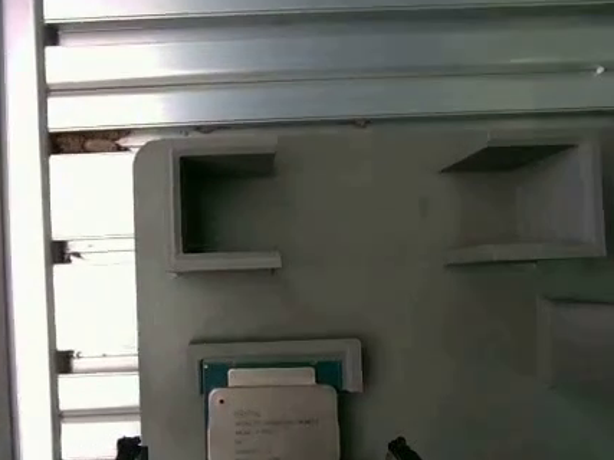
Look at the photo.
Tell me if the grey moulded holder near (527,191) would slide into a 8.3 cm opening without touching the sides. Write 1 for yes and 0 for no.
1
Compute the depth of the grey moulded holder near (527,191) in camera coordinates.
about 19.5 cm
